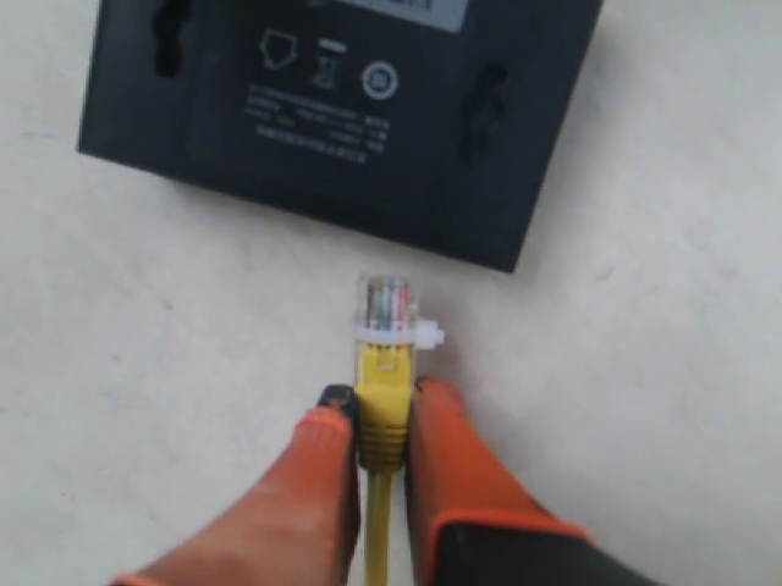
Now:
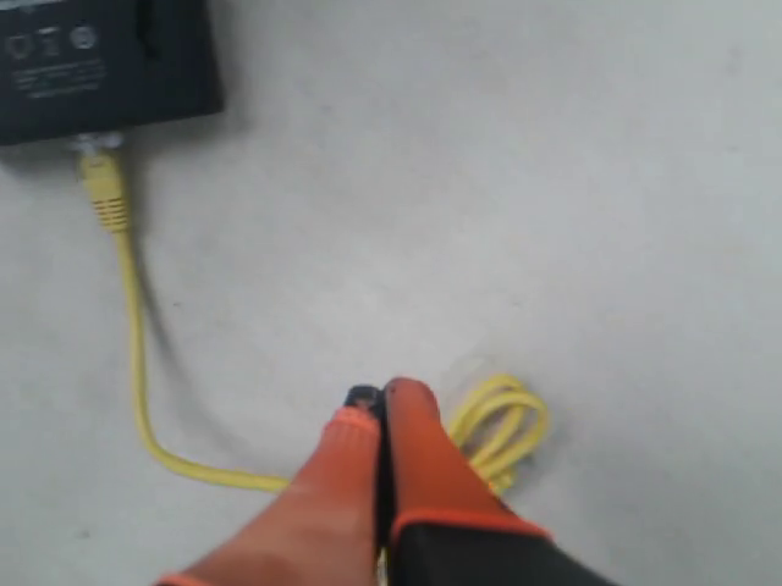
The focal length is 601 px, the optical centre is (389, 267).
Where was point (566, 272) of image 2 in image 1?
out of view
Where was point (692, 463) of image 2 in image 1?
out of view
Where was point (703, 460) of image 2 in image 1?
out of view
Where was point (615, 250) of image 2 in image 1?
out of view
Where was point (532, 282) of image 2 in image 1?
out of view
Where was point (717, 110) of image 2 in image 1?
out of view
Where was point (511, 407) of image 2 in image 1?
out of view
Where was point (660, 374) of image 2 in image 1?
out of view
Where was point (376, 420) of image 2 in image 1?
on the gripper
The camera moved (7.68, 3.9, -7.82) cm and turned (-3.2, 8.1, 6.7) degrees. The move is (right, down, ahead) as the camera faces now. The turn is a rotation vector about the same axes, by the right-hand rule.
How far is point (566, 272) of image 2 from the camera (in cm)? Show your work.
Same point in image 1: out of view, so can't triangulate
Estimated depth ≈ 23.9 cm
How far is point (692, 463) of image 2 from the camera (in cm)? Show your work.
Same point in image 1: out of view, so can't triangulate
Estimated depth ≈ 26.8 cm
